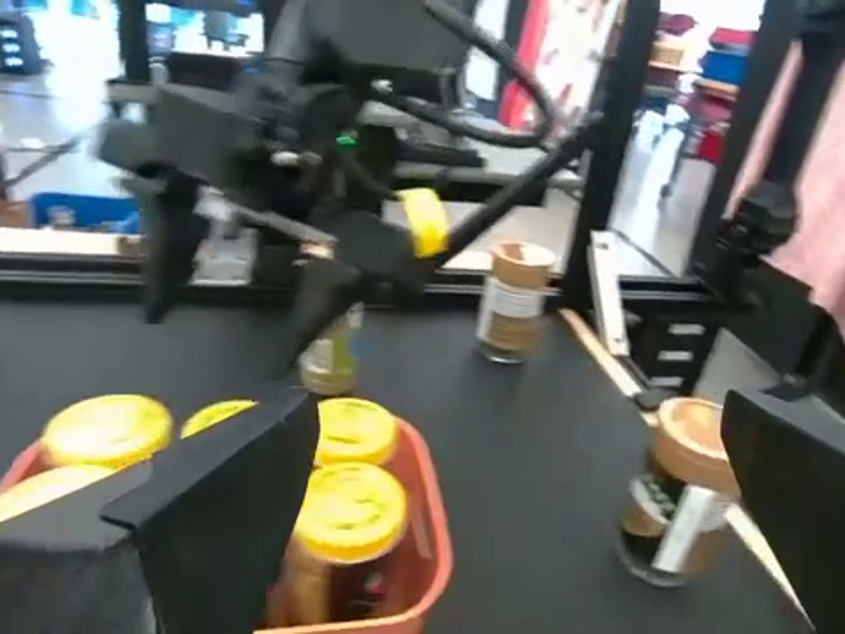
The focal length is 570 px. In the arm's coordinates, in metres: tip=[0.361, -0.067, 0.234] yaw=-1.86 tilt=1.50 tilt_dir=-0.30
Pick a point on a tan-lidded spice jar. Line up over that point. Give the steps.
Tan-lidded spice jar: pixel (683, 493)
Going straight down, the gripper lands: below the picture
Error right in the picture ≈ 0.137 m
Error up in the picture ≈ 0.174 m
Picture right, in the arm's axes = (cos(yaw), sin(yaw)) = (cos(-1.86), sin(-1.86)) = (-0.285, -0.958)
Picture up, in the arm's axes = (-sin(yaw), cos(yaw)) = (0.958, -0.285)
Move = error right · picture right + error up · picture up = 0.137 · (-0.285, -0.958) + 0.174 · (0.958, -0.285) = (0.128, -0.181) m
Goal = tip + move = (0.361, -0.067) + (0.128, -0.181) = (0.489, -0.248) m
Distance to move = √(0.128² + (-0.181)²) = 0.222 m
Lined up already (within 0.02 m)? 0.222 ≥ 0.02, so no
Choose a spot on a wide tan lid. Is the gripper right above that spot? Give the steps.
Wide tan lid: pixel (692, 457)
Going straight down, the gripper lands: below the picture
Error right in the picture ≈ 0.134 m
Error up in the picture ≈ 0.174 m
Picture right, in the arm's axes = (cos(yaw), sin(yaw)) = (cos(-1.86), sin(-1.86)) = (-0.285, -0.958)
Picture up, in the arm's axes = (-sin(yaw), cos(yaw)) = (0.958, -0.285)
Move = error right · picture right + error up · picture up = 0.134 · (-0.285, -0.958) + 0.174 · (0.958, -0.285) = (0.129, -0.178) m
Goal = tip + move = (0.361, -0.067) + (0.129, -0.178) = (0.490, -0.245) m
Distance to move = √(0.129² + (-0.178)²) = 0.220 m
Lined up (within 0.02 m)? 0.220 ≥ 0.02, so no
